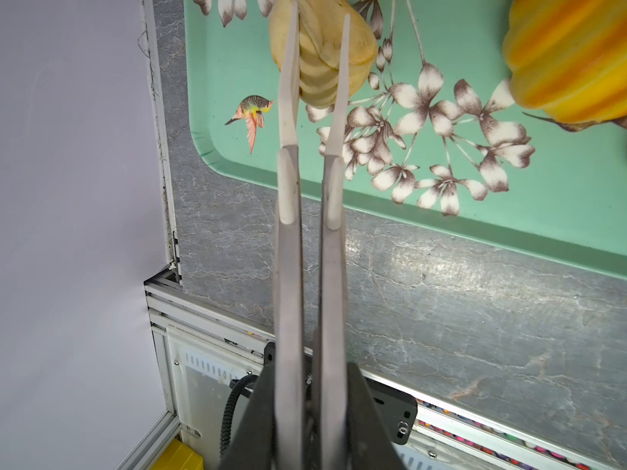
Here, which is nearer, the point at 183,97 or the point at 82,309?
the point at 183,97

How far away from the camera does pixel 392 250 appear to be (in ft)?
0.862

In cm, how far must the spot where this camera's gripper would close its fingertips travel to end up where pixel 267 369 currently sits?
1.5

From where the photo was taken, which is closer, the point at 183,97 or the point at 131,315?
the point at 183,97

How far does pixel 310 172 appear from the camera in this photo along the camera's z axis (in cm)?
26.0

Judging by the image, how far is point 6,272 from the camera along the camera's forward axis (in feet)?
0.866

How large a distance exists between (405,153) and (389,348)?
0.199 meters

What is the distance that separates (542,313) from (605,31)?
0.196 meters

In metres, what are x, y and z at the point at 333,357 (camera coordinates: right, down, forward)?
(0.006, 0.033, 0.077)

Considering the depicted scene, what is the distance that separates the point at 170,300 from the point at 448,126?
435 mm

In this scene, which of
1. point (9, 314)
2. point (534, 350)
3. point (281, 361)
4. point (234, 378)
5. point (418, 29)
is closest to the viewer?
point (281, 361)

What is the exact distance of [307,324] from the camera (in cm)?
33.0

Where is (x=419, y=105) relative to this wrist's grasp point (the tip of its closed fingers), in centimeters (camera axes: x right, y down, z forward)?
(8.7, -14.5, 11.6)

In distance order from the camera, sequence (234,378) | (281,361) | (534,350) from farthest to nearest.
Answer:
(234,378) > (534,350) > (281,361)

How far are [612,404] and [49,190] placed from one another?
0.583 m

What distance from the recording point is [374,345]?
0.308 m

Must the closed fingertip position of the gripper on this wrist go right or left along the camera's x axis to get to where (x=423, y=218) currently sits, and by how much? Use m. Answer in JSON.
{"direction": "right", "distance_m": 0.100}

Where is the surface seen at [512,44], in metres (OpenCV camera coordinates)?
(0.121, -0.109, 0.164)

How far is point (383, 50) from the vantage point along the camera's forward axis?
0.675 ft

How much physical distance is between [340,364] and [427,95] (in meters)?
0.204

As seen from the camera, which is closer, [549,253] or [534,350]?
[549,253]

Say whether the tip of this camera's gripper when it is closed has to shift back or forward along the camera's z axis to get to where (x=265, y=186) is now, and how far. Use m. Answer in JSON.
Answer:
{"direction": "forward", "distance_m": 0.171}

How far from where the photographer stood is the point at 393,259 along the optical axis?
0.870 feet

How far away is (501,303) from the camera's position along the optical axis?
245 millimetres

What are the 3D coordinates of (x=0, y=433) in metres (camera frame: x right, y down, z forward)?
(-0.362, 0.215, 0.295)

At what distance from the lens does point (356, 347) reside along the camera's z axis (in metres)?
0.330

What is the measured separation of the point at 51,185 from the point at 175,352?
0.297 m
